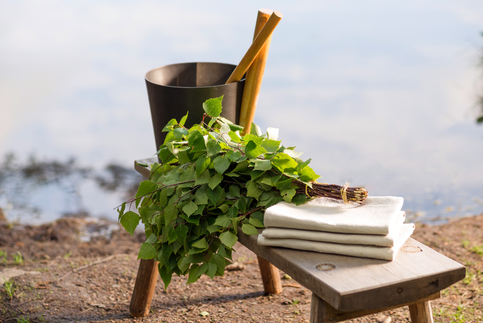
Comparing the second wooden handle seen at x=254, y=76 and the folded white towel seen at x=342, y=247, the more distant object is the second wooden handle.
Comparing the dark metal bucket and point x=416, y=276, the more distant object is the dark metal bucket.
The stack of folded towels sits 1148 mm from the camera.
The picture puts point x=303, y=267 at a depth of 1131 mm.
